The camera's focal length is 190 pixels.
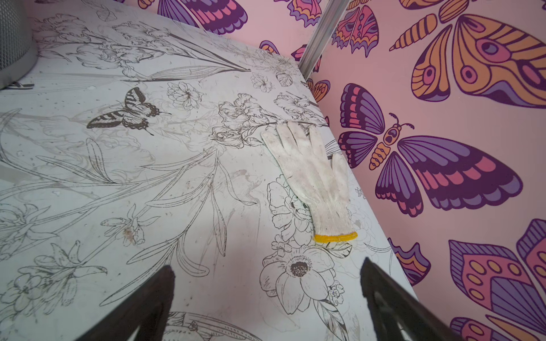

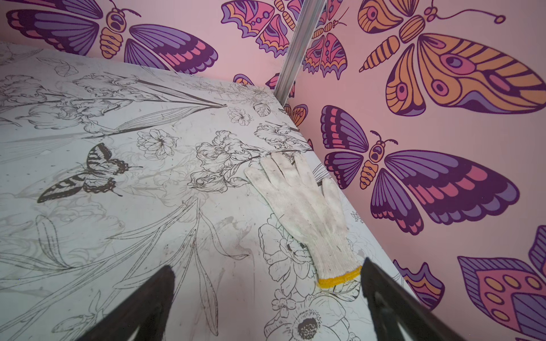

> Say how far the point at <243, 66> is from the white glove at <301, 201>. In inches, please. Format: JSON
{"answer_in": 15.0}
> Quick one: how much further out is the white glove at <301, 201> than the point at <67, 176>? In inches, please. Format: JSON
{"answer_in": 3.4}
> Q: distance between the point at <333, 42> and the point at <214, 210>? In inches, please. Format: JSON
{"answer_in": 16.4}
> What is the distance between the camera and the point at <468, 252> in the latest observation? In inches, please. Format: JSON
{"answer_in": 9.5}
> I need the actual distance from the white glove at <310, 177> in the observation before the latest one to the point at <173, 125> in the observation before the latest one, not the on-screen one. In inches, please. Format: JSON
{"answer_in": 8.4}
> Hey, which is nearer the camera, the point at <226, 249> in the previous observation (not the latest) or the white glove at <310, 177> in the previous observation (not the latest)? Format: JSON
{"answer": "point at <226, 249> in the previous observation (not the latest)"}
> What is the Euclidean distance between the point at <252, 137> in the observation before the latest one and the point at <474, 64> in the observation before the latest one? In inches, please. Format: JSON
{"answer_in": 12.4}
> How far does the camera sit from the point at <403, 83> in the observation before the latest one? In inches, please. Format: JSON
{"answer_in": 13.1}
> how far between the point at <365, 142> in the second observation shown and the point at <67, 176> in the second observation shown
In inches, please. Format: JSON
{"answer_in": 17.2}
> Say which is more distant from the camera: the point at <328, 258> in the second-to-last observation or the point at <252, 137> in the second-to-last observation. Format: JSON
{"answer": "point at <252, 137> in the second-to-last observation"}
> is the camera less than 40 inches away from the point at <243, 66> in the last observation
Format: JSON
{"answer": true}
